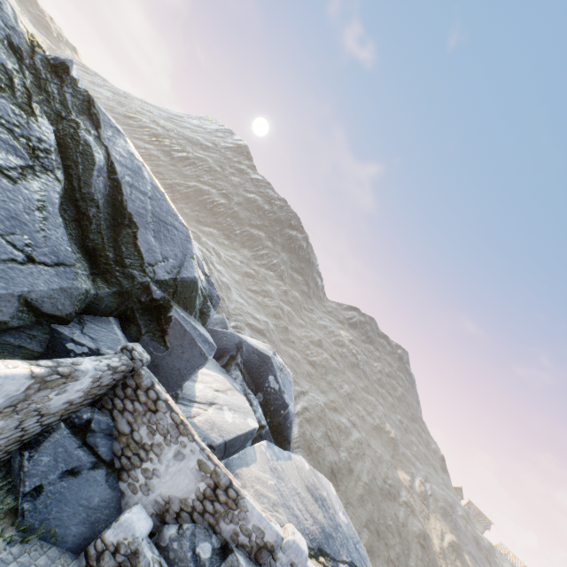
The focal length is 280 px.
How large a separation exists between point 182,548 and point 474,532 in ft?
256

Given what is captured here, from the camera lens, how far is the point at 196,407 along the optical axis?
33.9 feet

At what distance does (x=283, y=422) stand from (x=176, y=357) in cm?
868

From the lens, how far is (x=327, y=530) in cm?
1164

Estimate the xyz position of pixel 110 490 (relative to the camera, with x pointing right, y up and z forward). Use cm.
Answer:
(-419, -500, 685)

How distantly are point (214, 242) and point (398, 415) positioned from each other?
66025mm

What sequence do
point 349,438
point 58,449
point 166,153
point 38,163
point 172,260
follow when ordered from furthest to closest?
1. point 166,153
2. point 349,438
3. point 172,260
4. point 38,163
5. point 58,449

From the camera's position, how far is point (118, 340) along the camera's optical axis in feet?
29.0

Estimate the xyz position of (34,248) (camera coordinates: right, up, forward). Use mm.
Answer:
(-5828, 821, 6648)

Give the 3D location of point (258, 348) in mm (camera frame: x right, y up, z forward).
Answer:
(-1547, -3991, 17375)

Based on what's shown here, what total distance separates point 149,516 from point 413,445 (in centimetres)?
7972

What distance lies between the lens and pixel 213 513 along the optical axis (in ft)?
23.1

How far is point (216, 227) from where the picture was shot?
74.6 meters

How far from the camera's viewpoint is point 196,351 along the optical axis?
10.3 metres

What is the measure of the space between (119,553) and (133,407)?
2.88m

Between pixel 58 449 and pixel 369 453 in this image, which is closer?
pixel 58 449

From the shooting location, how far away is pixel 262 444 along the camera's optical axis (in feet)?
39.7

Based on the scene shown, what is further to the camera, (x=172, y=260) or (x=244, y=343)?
(x=244, y=343)

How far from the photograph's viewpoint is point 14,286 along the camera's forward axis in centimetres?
587

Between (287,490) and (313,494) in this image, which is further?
(313,494)

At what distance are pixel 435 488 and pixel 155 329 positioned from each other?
69.0 meters

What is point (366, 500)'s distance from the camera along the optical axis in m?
33.8

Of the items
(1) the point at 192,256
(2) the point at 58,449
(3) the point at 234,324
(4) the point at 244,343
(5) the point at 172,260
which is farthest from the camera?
(3) the point at 234,324
